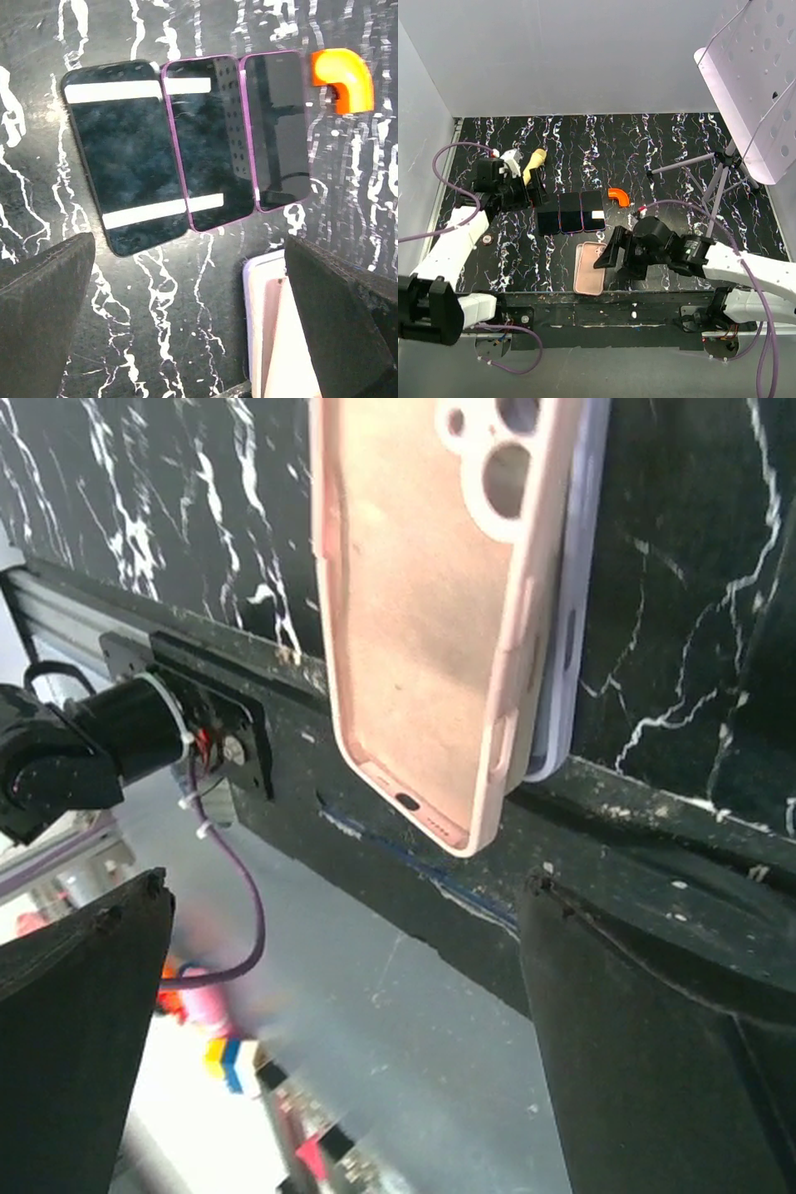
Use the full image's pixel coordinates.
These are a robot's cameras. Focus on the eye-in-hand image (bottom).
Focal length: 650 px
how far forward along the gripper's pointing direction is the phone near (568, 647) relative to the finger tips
7.7 cm
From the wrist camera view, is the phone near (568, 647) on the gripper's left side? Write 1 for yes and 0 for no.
0
